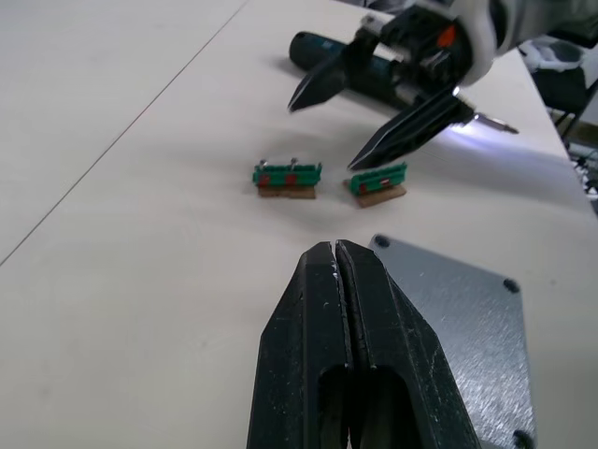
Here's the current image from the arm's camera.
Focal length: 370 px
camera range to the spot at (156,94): 12.0 in
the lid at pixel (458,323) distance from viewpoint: 5.7 in
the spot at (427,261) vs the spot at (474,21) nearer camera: the spot at (427,261)
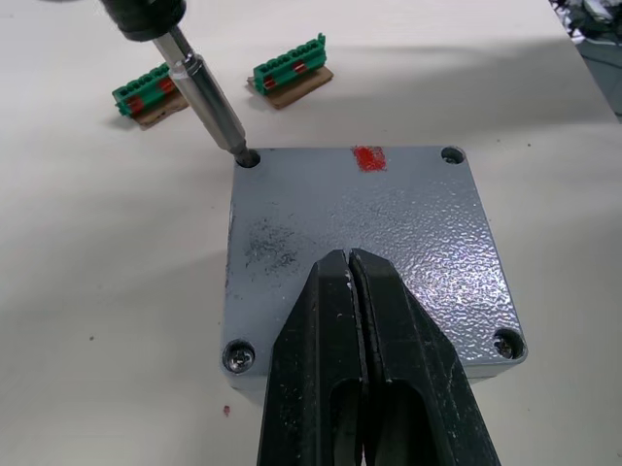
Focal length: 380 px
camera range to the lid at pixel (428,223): 4.2 in
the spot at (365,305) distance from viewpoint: 3.0 in
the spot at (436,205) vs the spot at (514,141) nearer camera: the spot at (436,205)
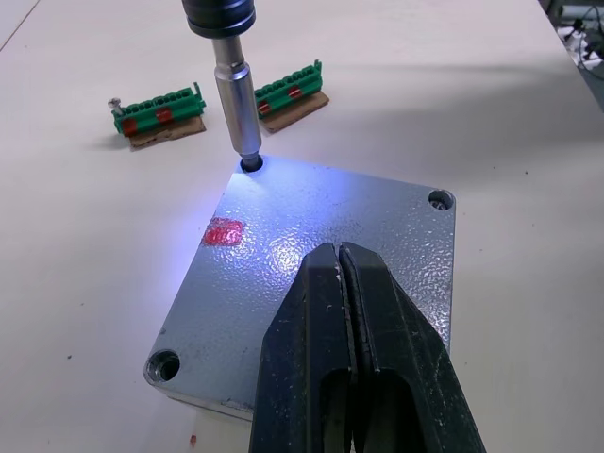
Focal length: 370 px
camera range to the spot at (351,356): 2.4 in
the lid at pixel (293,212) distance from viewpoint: 4.7 in
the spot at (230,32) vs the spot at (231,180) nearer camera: the spot at (230,32)
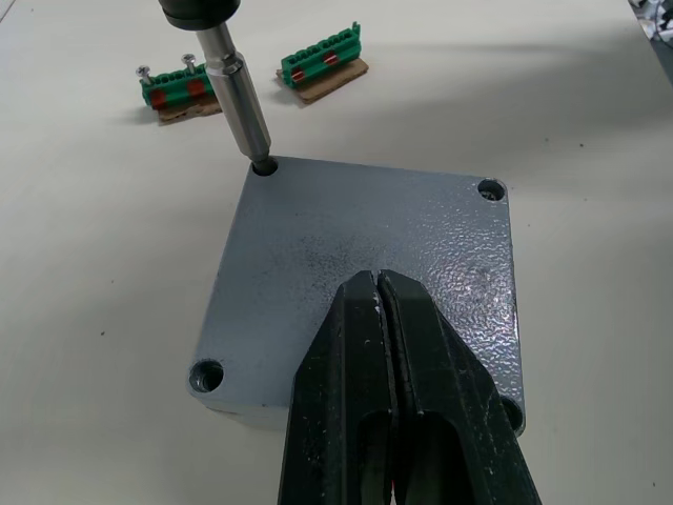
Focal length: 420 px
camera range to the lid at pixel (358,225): 4.3 in
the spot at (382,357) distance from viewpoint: 2.6 in
